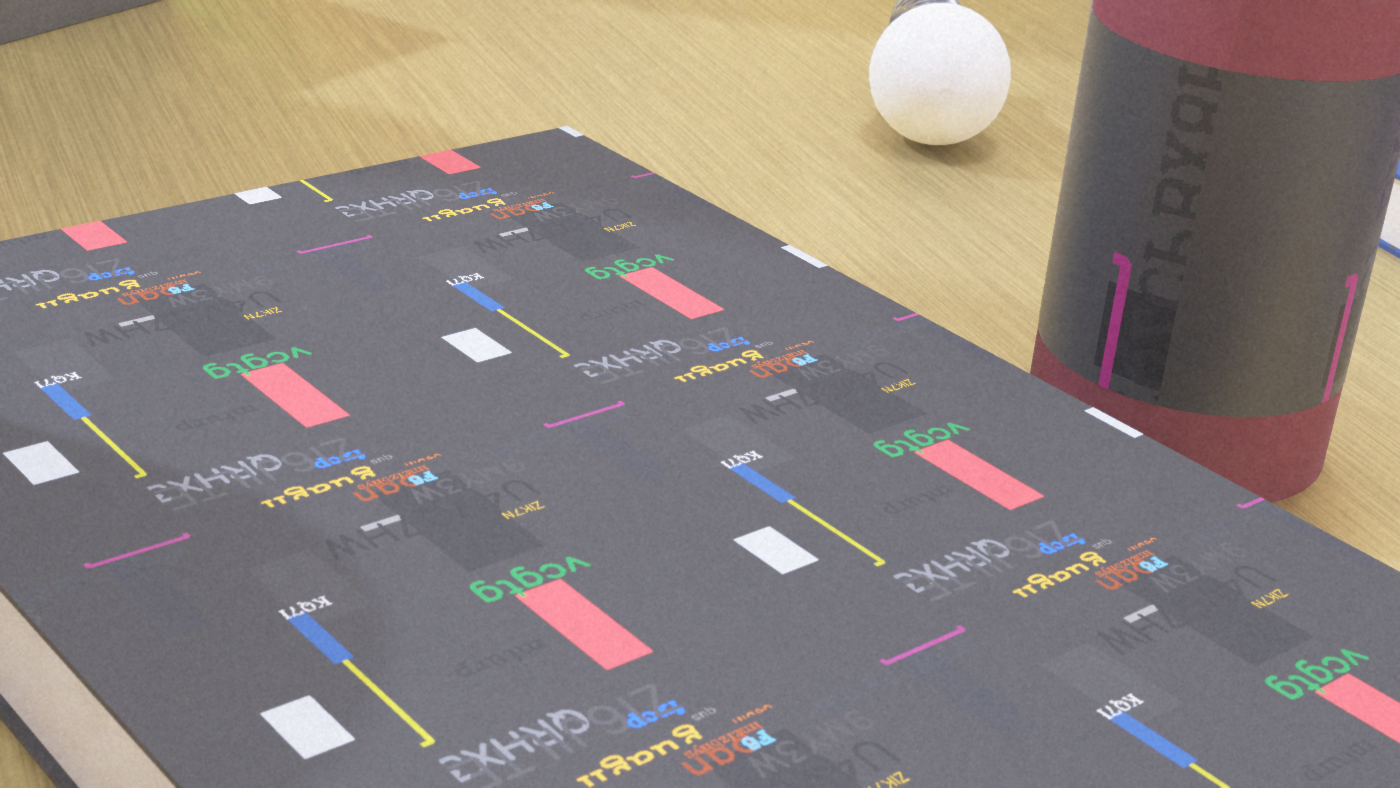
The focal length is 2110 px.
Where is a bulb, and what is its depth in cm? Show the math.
Position in the image: (939, 72)
Edges: (870, 72), (1010, 72)
Apparent size = 1010 - 870 = 140 px
Real size ≈ 2.8 cm
Depth = focal length × real size / apparent size = 2110 × 2.8 / 140 = 42.2 cm
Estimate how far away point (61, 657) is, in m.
0.22
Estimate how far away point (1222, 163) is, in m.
0.28
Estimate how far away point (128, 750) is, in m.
0.21
